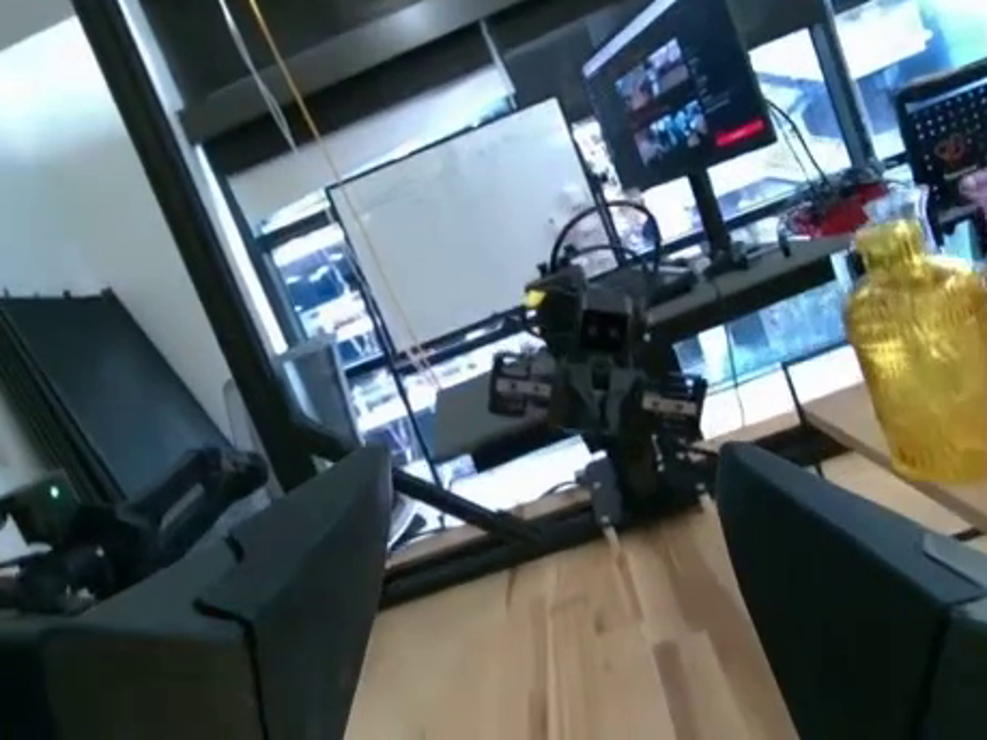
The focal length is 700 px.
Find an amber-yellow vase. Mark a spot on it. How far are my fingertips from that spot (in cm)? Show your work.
Where the fingertips would meet: at (559, 473), depth ~ 10.9 cm
Amber-yellow vase: at (919, 308), depth ~ 33.6 cm
Forward = object depth - fingertip depth = 33.6 - 10.9 = 22.7 cm
Right of the fingertips ~ 19.6 cm
Down from the fingertips ~ -4.1 cm
Total distance = sqrt(forward**2 + right**2 + down**2) = sqrt(22.7**2 + 19.6**2 + (-4.1)**2) = 30.3 cm
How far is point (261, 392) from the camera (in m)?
0.769
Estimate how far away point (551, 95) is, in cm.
372.1
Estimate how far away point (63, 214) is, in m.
3.599
